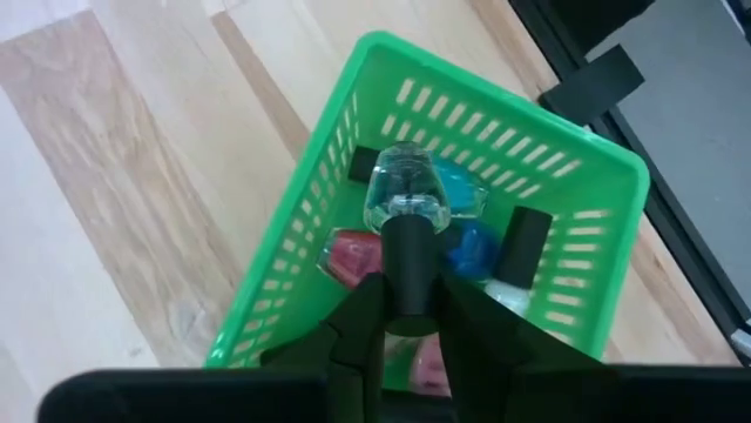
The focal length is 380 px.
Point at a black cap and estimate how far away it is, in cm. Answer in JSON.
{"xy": [523, 240], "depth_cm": 15.0}
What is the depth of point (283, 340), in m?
0.161
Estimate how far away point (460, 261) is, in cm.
16.0
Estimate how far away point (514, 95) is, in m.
0.130
